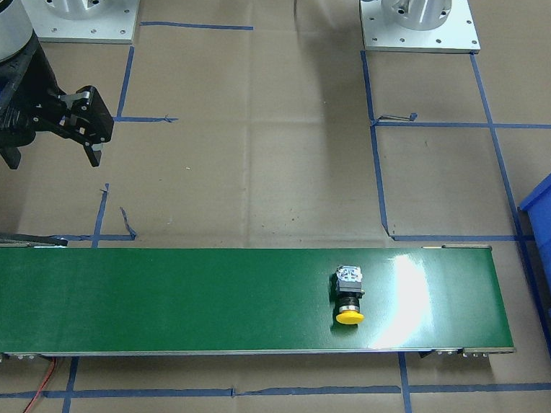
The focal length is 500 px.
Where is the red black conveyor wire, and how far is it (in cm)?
(53, 359), 72.1 cm
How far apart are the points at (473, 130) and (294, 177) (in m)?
0.372
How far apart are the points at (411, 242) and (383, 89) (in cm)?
33.4
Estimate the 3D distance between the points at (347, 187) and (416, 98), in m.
0.266
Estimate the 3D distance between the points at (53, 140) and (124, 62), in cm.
21.9
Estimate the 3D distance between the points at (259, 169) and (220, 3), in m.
0.442
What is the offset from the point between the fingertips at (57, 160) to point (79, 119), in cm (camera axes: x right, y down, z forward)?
4.4, -4.4, -4.3
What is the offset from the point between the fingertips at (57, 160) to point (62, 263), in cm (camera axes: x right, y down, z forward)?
-6.9, 15.2, 16.7
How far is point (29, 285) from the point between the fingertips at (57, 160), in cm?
26.1
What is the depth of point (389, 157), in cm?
94.9
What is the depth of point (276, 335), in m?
0.712
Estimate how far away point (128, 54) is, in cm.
104.5
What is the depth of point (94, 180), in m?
0.898
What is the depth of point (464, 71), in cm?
106.5
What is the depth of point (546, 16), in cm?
115.8
